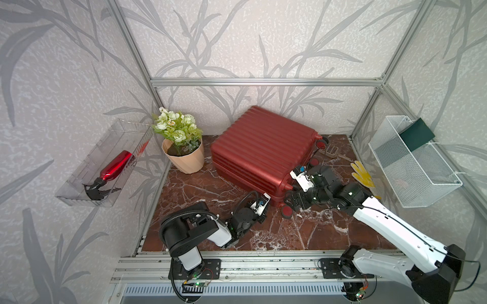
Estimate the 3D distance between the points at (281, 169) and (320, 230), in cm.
35.5
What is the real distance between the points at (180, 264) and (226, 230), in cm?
31.9
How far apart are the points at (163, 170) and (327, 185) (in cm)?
95.4
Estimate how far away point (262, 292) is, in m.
0.71
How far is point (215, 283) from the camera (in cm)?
73.0
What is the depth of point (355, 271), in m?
0.64
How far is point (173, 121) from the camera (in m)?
0.85
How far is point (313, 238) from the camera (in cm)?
83.3
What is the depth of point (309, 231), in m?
0.85
